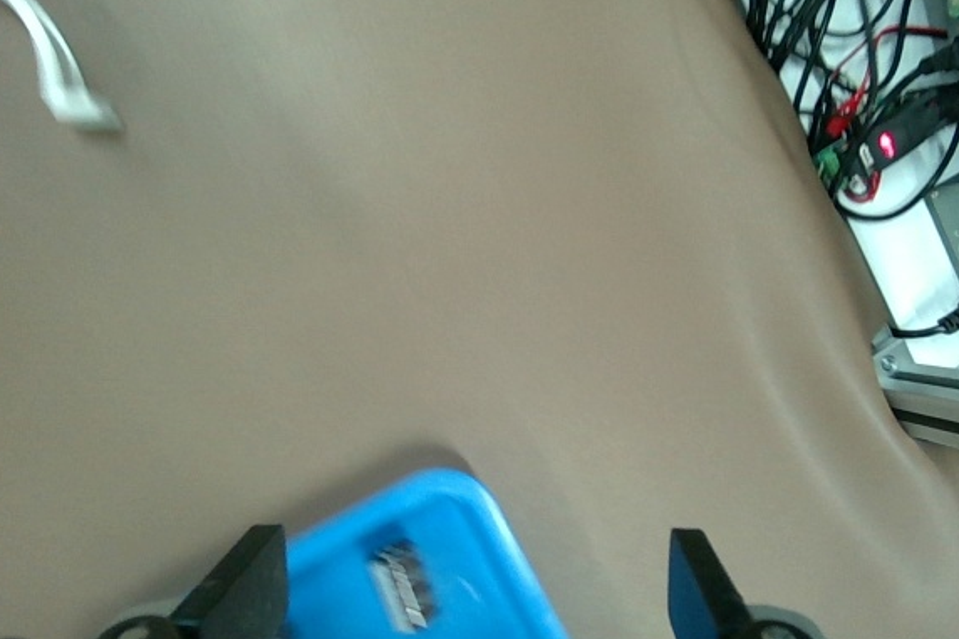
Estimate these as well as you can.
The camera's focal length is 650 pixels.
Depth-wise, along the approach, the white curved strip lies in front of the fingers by 21cm.
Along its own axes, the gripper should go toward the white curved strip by 24cm left and 16cm up.
